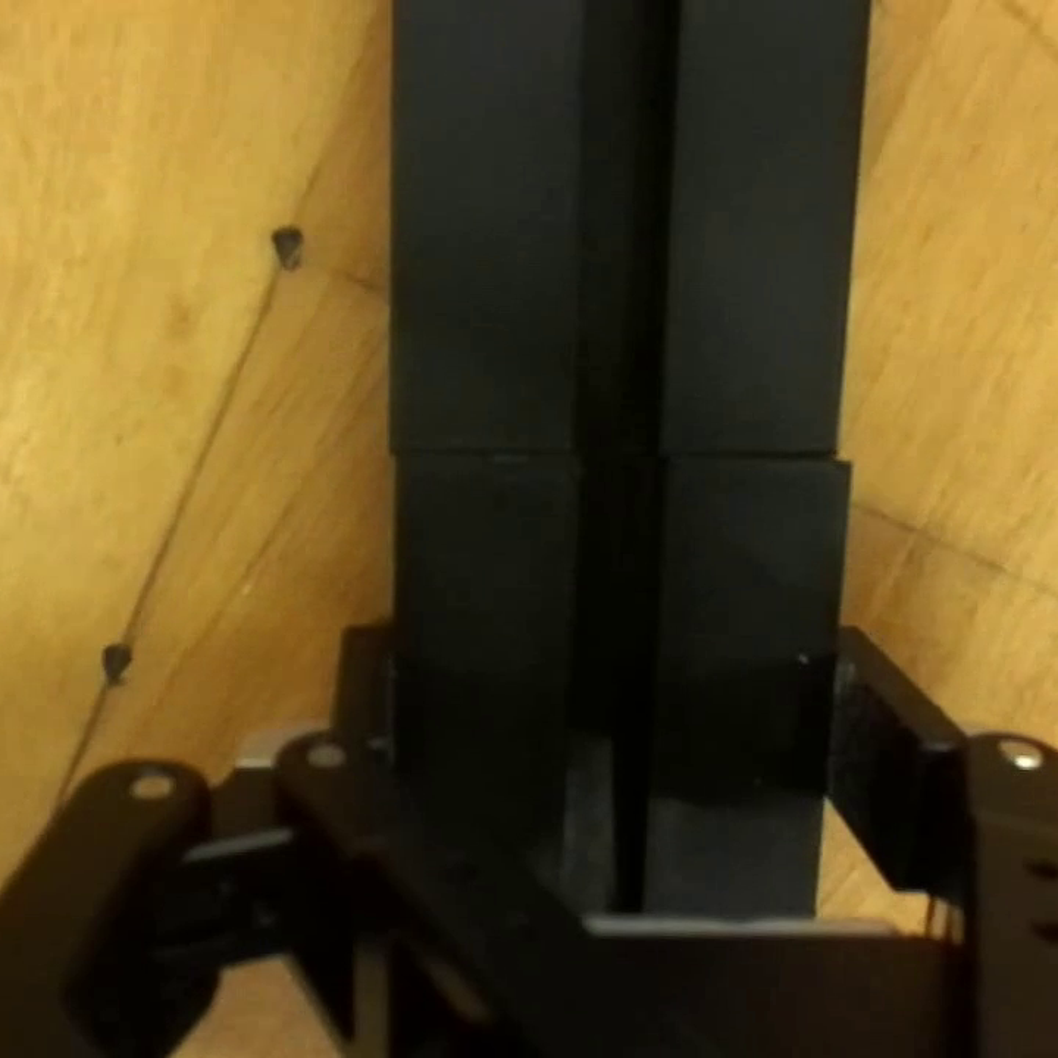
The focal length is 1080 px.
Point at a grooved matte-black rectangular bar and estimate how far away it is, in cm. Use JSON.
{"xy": [769, 105], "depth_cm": 14.0}
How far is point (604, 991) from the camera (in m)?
0.08
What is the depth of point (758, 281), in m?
0.14
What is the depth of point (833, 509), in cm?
14.6
